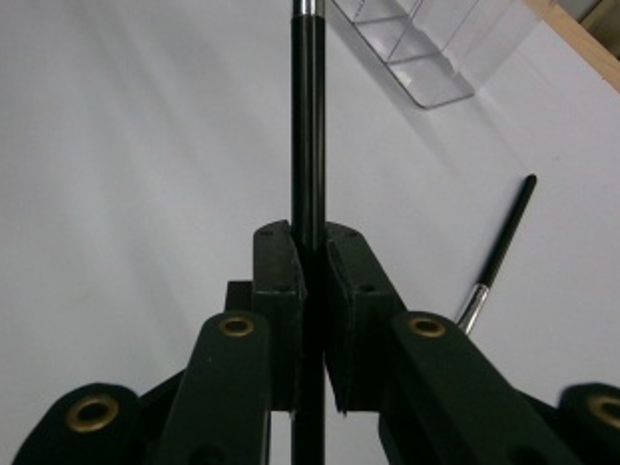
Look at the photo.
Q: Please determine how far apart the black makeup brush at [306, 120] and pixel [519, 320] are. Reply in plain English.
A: Measured in 3D, the distance from the black makeup brush at [306, 120] to pixel [519, 320] is 20.0 centimetres.
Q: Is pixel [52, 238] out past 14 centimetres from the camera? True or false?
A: True.
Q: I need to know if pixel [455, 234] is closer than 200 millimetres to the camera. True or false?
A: False.
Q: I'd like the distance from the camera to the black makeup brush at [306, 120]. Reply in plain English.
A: From the viewpoint of this photo, the black makeup brush at [306, 120] is 8.1 centimetres away.
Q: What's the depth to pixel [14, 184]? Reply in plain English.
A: The camera is separated from pixel [14, 184] by 18.1 centimetres.
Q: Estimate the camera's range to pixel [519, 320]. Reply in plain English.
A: The depth of pixel [519, 320] is 23.6 centimetres.
